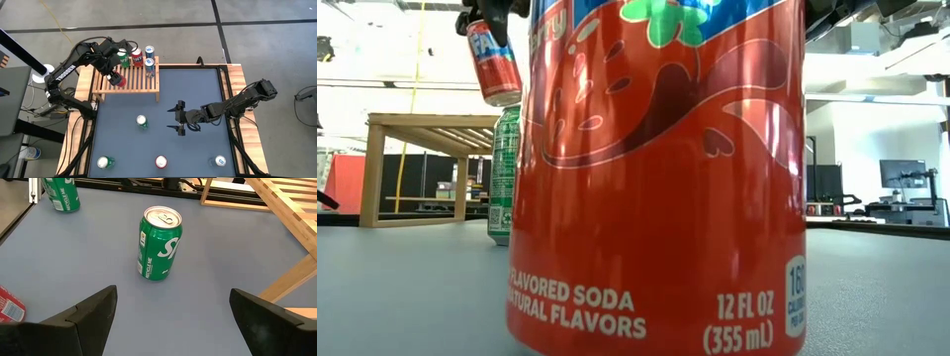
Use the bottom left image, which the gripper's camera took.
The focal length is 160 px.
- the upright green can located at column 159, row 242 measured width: 0.060 m
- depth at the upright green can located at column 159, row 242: 0.227 m
